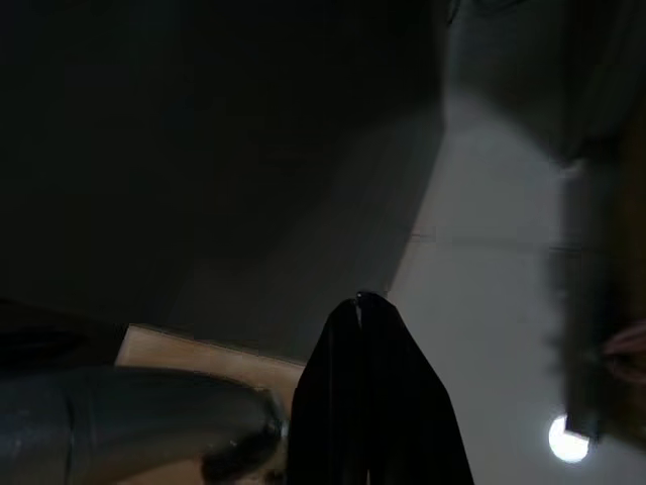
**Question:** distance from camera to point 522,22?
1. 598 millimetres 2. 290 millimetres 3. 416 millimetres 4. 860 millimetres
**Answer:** 4

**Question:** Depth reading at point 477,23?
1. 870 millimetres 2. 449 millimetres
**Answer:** 1

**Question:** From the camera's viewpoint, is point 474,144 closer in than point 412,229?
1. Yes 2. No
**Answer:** 2

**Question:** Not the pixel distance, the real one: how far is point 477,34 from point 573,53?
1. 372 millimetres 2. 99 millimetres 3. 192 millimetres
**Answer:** 3

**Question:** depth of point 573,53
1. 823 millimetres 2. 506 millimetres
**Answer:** 1

